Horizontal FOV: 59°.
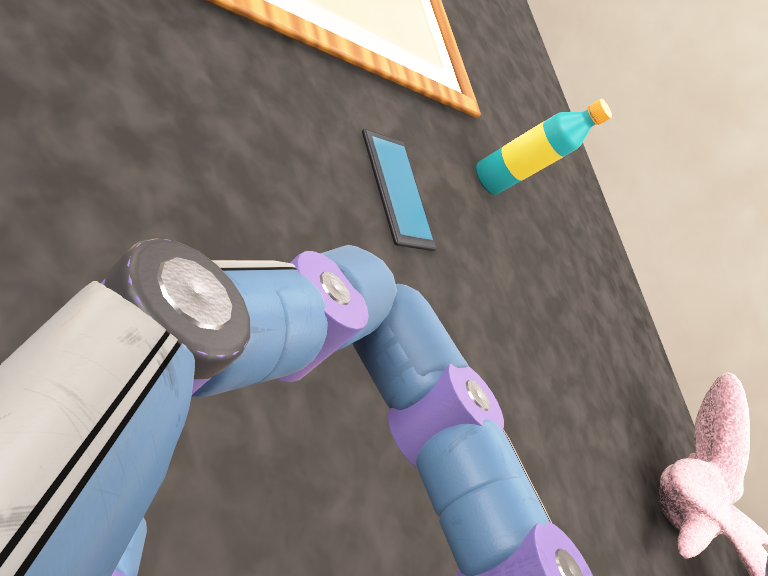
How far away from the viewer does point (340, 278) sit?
0.142 metres

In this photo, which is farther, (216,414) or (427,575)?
(427,575)

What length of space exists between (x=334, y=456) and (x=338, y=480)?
0.022 meters

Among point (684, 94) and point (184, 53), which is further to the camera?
point (684, 94)

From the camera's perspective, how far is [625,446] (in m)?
1.119

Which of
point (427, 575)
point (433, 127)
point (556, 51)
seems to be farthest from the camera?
point (556, 51)

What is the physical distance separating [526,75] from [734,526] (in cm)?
96.3

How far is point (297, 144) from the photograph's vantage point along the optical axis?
79.2cm

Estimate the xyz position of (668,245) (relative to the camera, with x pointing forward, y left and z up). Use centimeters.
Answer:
(221.6, -92.7, 13.8)

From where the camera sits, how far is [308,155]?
0.799 m

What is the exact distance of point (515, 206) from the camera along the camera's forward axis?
117.0 centimetres

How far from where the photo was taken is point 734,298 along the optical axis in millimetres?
2080

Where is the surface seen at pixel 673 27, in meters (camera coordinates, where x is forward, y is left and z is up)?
(2.241, -0.954, 0.858)

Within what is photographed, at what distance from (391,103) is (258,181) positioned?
34.7cm

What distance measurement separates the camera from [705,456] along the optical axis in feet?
3.674

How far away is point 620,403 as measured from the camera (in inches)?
46.11

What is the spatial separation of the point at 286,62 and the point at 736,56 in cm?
181.2

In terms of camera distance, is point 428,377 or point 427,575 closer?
point 428,377

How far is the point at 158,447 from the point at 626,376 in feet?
4.121

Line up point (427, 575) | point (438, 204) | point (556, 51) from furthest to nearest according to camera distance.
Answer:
point (556, 51), point (438, 204), point (427, 575)

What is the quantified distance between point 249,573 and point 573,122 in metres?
0.771

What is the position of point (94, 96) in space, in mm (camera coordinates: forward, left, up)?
(604, 257, 170)

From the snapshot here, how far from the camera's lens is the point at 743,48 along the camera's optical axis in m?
2.099
